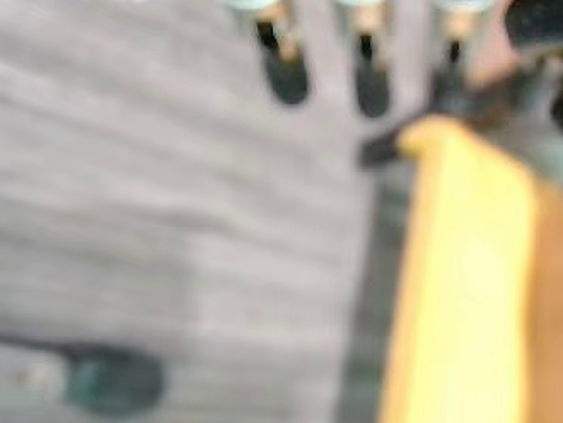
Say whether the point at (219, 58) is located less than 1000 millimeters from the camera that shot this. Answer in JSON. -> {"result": true}
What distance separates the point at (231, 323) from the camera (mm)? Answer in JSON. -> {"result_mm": 619}
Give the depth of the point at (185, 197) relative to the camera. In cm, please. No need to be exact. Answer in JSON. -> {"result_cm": 62}
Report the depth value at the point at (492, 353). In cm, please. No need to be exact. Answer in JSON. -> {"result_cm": 52}
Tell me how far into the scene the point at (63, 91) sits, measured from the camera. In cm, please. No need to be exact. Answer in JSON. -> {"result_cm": 59}
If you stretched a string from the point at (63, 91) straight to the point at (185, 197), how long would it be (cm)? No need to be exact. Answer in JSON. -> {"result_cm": 16}
